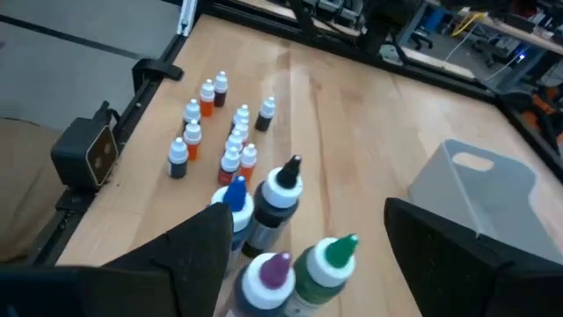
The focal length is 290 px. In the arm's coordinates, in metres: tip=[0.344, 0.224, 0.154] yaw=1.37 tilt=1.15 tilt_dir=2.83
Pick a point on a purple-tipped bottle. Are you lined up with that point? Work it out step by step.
Purple-tipped bottle: pixel (265, 282)
Going straight down, the gripper lands at: (276, 271)
Offset right in the picture ~ -0.005 m
Offset up in the picture ~ -0.003 m
Picture right, in the arm's axes = (cos(yaw), sin(yaw)) = (cos(1.37), sin(1.37)) = (0.199, 0.980)
Picture up, in the arm's axes = (-sin(yaw), cos(yaw)) = (-0.980, 0.199)
Move = offset right * picture right + offset up * picture up = -0.005 * (0.199, 0.980) + (-0.003) * (-0.980, 0.199) = (0.002, -0.005) m
Goal = tip + move = (0.344, 0.224) + (0.002, -0.005) = (0.346, 0.219) m
Length of the move = sqrt(0.002**2 + (-0.005)**2) = 0.005 m
Lined up (within 0.02 m)? 0.005 < 0.02, so yes
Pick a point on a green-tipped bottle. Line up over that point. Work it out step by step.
Green-tipped bottle: pixel (325, 264)
Going straight down, the gripper lands at: (276, 271)
Offset right in the picture ~ 0.033 m
Offset up in the picture ~ 0.014 m
Picture right, in the arm's axes = (cos(yaw), sin(yaw)) = (cos(1.37), sin(1.37)) = (0.199, 0.980)
Picture up, in the arm's axes = (-sin(yaw), cos(yaw)) = (-0.980, 0.199)
Move = offset right * picture right + offset up * picture up = 0.033 * (0.199, 0.980) + 0.014 * (-0.980, 0.199) = (-0.007, 0.035) m
Goal = tip + move = (0.344, 0.224) + (-0.007, 0.035) = (0.337, 0.259) m
Length of the move = sqrt((-0.007)**2 + 0.035**2) = 0.036 m
Lined up before the move (within 0.02 m)? 0.036 >= 0.02, so no
